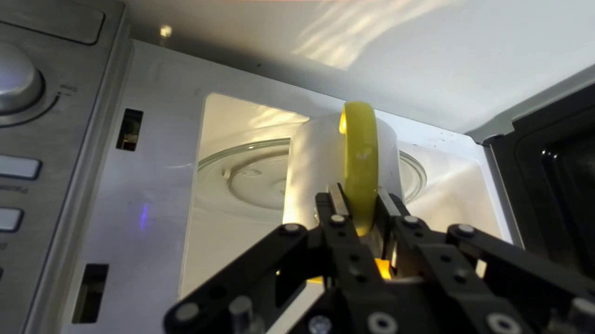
**Can you tell me whether the white mug or the yellow handle is closer to the camera?**
Of the white mug and the yellow handle, the lower depth value goes to the yellow handle.

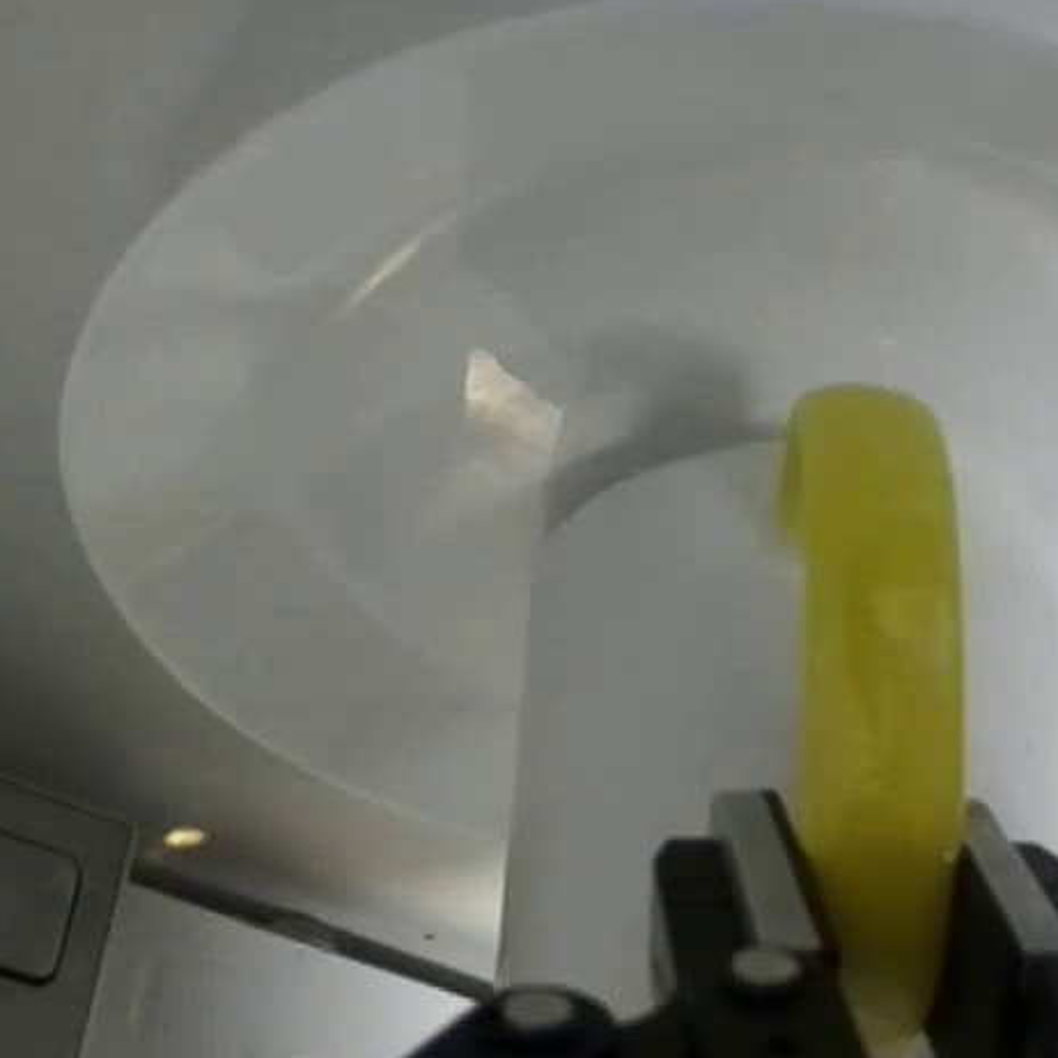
**Can you tell me whether the white plate or the yellow handle is closer to the camera?**
Of the white plate and the yellow handle, the lower depth value goes to the yellow handle.

